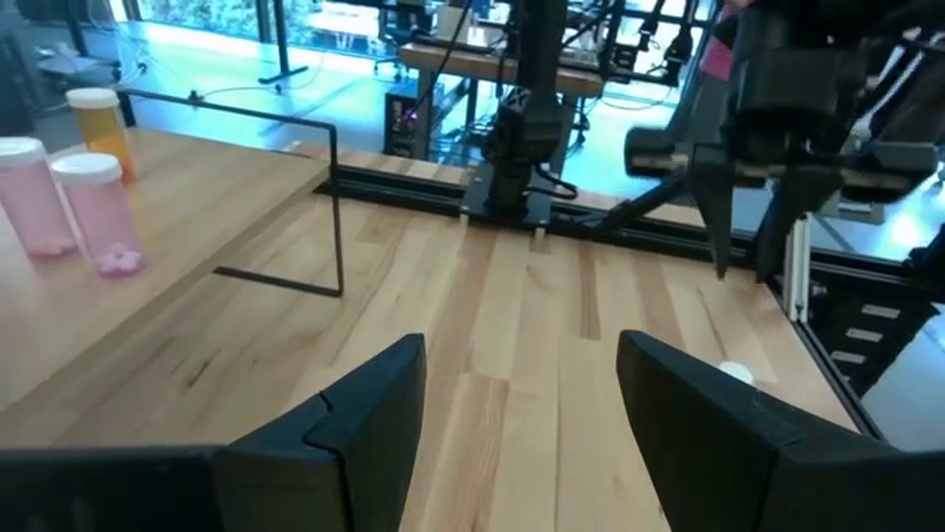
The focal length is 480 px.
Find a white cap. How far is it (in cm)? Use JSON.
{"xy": [83, 169], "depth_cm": 22.8}
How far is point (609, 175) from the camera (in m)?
3.040
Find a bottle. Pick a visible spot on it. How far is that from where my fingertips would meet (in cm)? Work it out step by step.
Where the fingertips would meet: pixel (521, 354), depth ≈ 11.0 cm
Bottle: pixel (31, 201), depth ≈ 24.7 cm
Forward = object depth - fingertip depth = 24.7 - 11.0 = 13.7 cm
Right of the fingertips ≈ -24.3 cm
Down from the fingertips ≈ -5.5 cm
Distance = sqrt(forward^2 + right^2 + down^2) = sqrt(13.7^2 + (-24.3)^2 + (-5.5)^2) = 28.4 cm
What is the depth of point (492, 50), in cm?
192.4
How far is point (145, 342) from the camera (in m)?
0.418
